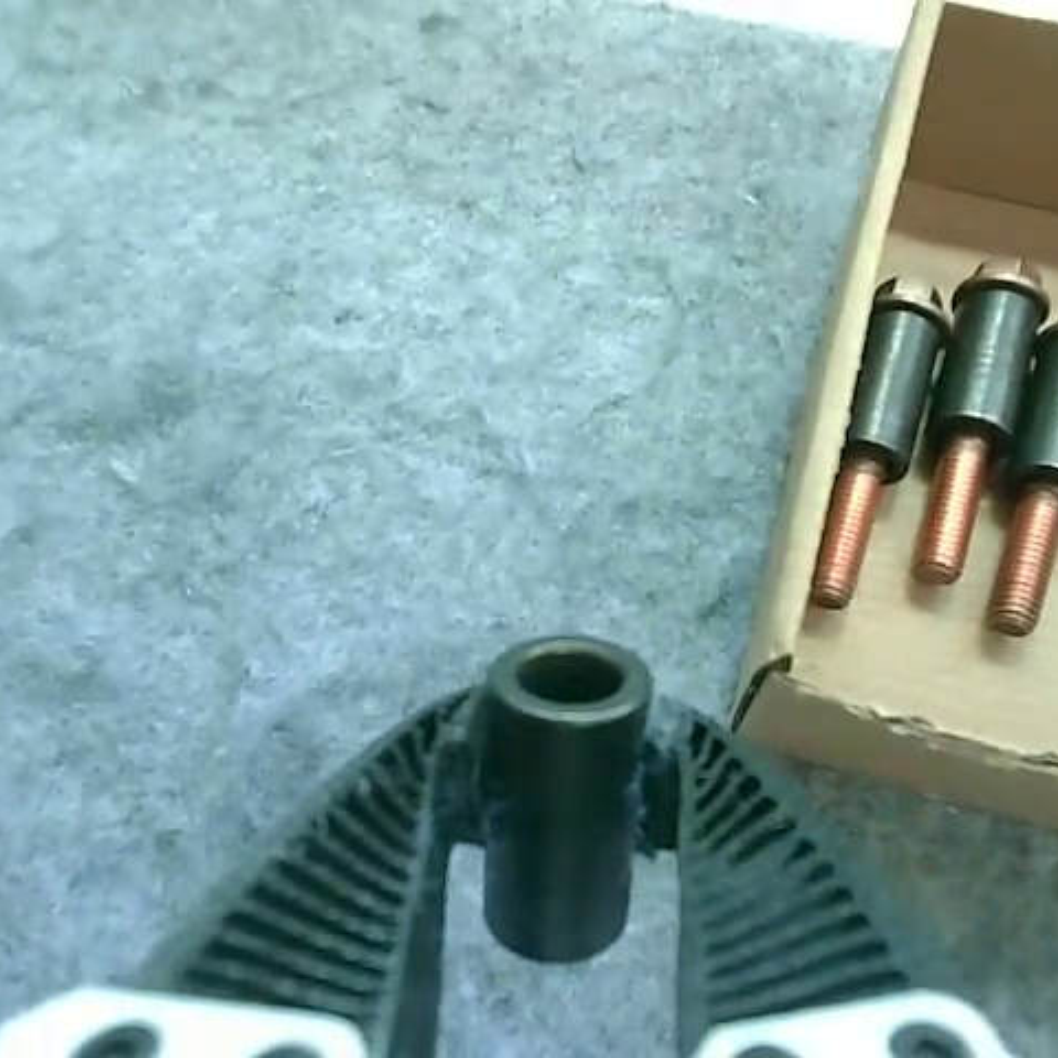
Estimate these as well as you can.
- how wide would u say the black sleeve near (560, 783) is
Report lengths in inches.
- Roughly 0.8 in.
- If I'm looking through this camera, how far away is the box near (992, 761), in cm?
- Roughly 14.4 cm.
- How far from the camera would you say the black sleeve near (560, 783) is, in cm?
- Roughly 11.3 cm.
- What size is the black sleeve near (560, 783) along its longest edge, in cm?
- Roughly 4.0 cm.
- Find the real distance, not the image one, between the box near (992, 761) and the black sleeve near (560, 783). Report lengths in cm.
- Roughly 6.8 cm.
